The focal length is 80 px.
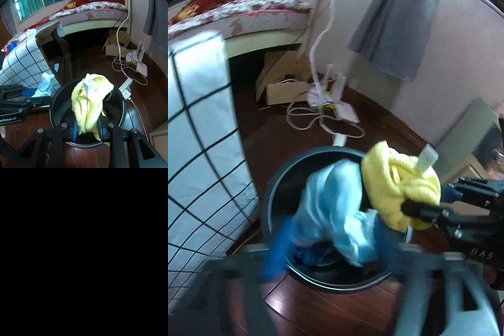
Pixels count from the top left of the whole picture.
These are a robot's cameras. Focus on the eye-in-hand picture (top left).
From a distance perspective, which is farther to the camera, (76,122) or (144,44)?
(144,44)

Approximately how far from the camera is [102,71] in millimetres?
623

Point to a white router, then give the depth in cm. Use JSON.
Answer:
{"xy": [142, 68], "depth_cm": 52.0}

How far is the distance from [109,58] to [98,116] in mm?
714

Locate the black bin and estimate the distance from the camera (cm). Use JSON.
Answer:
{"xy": [123, 113], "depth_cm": 18.6}

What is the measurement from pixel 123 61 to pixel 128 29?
1.476 feet

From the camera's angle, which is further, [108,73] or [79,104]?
[108,73]

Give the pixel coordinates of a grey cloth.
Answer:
(163, 27)

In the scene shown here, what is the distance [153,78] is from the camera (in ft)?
1.587

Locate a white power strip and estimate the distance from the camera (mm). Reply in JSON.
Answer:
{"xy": [125, 85], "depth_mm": 434}

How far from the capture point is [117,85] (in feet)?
1.706

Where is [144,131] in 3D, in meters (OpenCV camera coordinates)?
(0.352, 0.272, 0.300)

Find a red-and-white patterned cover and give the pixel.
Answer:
(86, 7)

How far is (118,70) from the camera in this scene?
1.974 ft

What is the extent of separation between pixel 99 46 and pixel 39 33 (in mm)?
824

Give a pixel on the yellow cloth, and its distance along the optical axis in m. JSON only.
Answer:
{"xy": [89, 103], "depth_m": 0.097}

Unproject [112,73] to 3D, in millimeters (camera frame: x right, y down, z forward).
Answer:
(222, -90, 598)

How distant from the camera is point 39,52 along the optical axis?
0.176 meters

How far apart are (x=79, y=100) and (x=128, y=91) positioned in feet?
1.360

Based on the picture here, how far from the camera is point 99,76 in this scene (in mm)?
139

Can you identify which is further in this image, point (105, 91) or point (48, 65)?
point (48, 65)

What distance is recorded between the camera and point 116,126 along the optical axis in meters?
0.073

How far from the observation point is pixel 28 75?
0.725 feet
